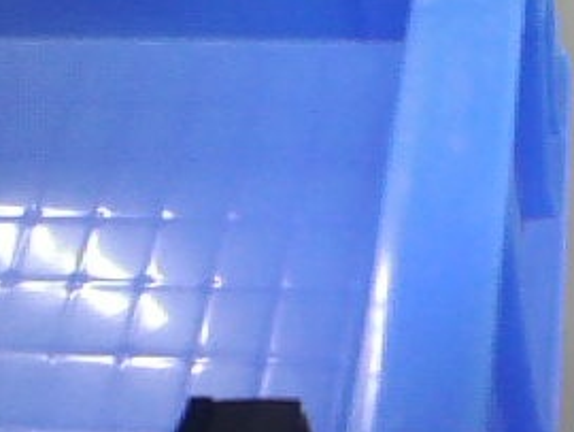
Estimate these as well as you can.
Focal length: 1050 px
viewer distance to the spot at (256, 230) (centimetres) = 32.6
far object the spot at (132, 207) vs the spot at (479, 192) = spot at (132, 207)
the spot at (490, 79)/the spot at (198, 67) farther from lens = spot at (198, 67)
